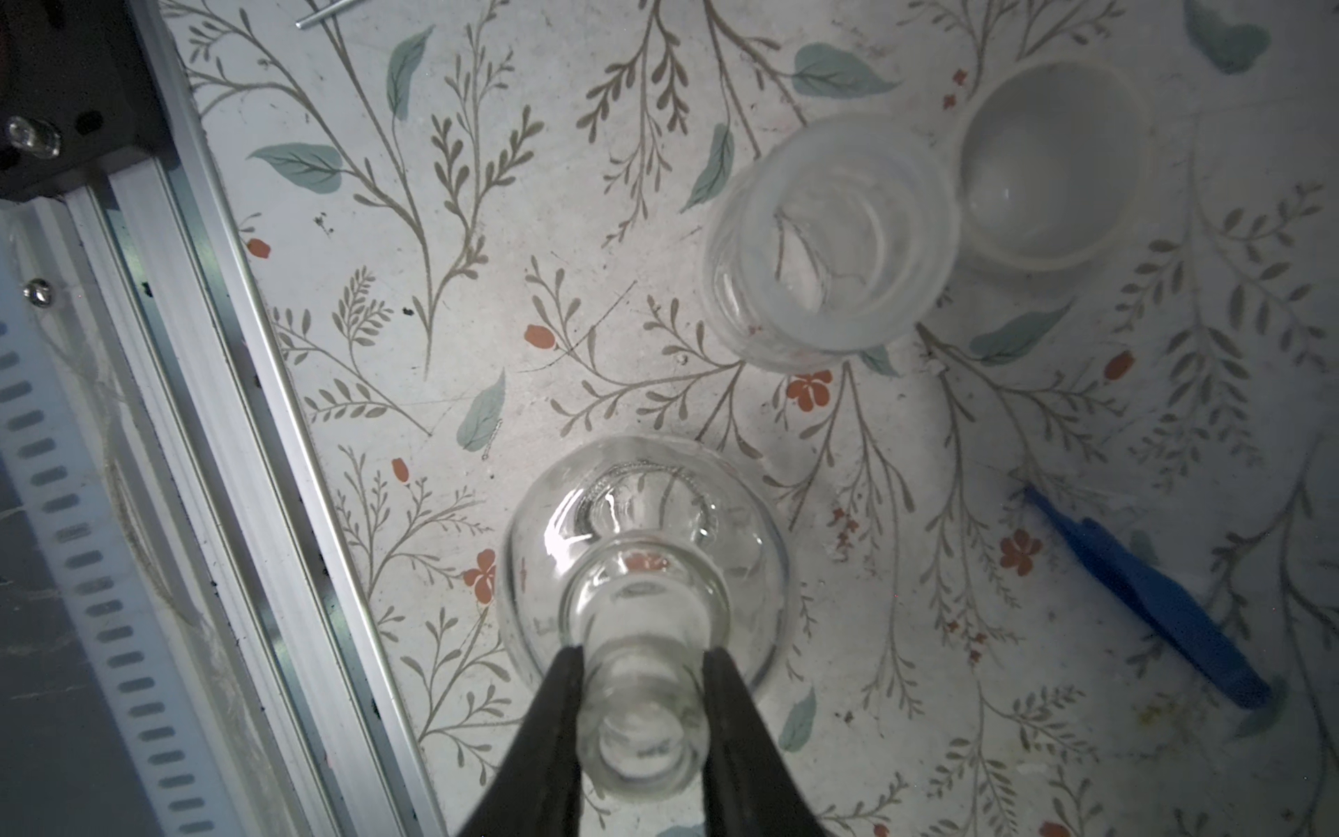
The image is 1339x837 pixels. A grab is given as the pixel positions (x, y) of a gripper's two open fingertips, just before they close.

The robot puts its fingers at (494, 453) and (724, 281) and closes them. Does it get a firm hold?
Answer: No

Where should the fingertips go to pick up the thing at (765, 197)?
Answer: [[738, 139], [856, 388]]

